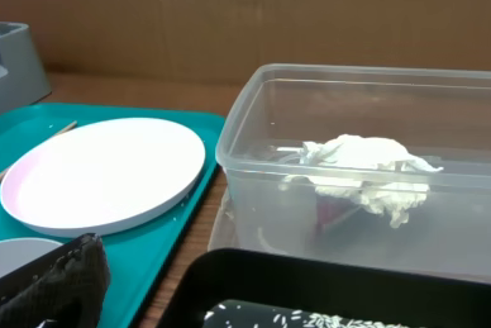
<question>do i go right to grab the plate at (100, 179)? Yes or no?</question>
<answer>no</answer>
